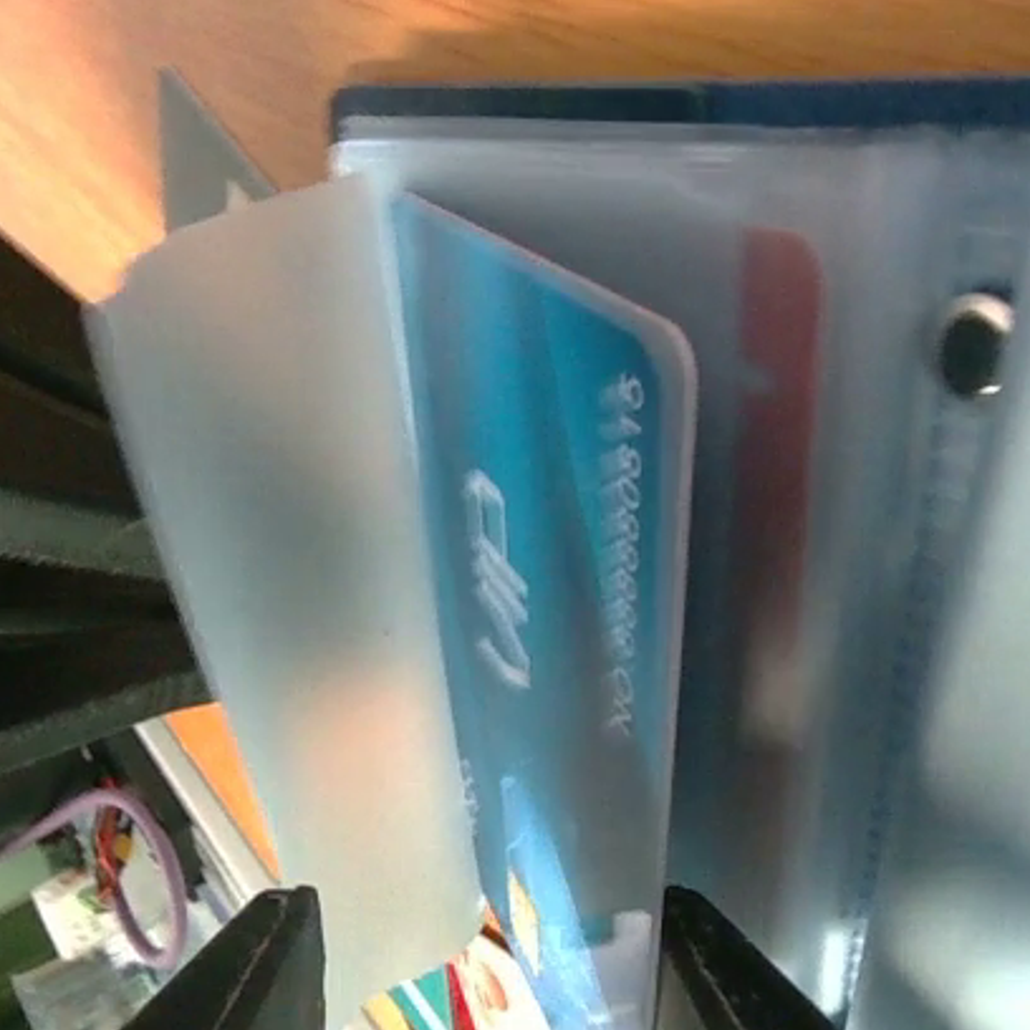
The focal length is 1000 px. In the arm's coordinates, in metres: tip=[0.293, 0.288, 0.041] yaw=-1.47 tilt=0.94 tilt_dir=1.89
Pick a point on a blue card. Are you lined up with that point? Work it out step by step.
Blue card: at (549, 387)
Spot straight below the gripper: (584, 873)
Offset right in the picture ~ -0.010 m
Offset up in the picture ~ 0.049 m
Picture right, in the arm's axes = (cos(yaw), sin(yaw)) = (cos(-1.47), sin(-1.47)) = (0.101, -0.995)
Picture up, in the arm's axes = (-sin(yaw), cos(yaw)) = (0.995, 0.101)
Move = offset right * picture right + offset up * picture up = -0.010 * (0.101, -0.995) + 0.049 * (0.995, 0.101) = (0.048, 0.015) m
Goal = tip + move = (0.293, 0.288) + (0.048, 0.015) = (0.341, 0.303) m
Length of the move = sqrt(0.048**2 + 0.015**2) = 0.050 m
Lined up (within 0.02 m)? 0.050 >= 0.02, so no
